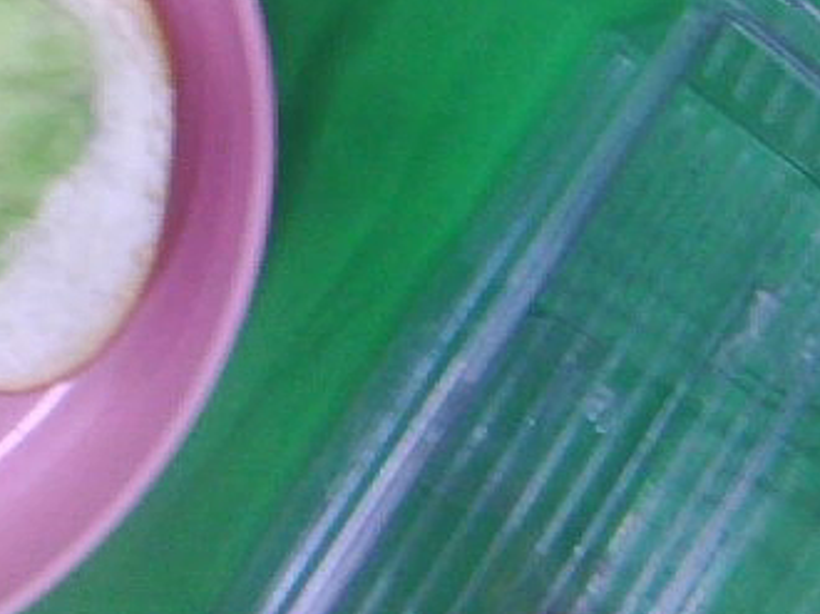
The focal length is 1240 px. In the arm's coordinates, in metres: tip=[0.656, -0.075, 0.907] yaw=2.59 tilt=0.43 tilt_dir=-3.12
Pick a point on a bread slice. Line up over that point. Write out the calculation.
Bread slice: pixel (80, 259)
Spot straight below the gripper: (132, 211)
Gap right in the image ≈ -0.009 m
Gap up in the image ≈ -0.009 m
Image right, in the arm's axes = (cos(yaw), sin(yaw)) = (cos(2.59), sin(2.59)) = (-0.852, 0.524)
Image up, in the arm's axes = (-sin(yaw), cos(yaw)) = (-0.524, -0.852)
Move = gap right × image right + gap up × image up = -0.009 × (-0.852, 0.524) + (-0.009) × (-0.524, -0.852) = (0.012, 0.003) m
Target = tip + move = (0.656, -0.075) + (0.012, 0.003) = (0.668, -0.072) m
Distance to move = √(0.012² + 0.003²) = 0.012 m
Lined up already (within 0.02 m)? 0.012 < 0.02, so yes
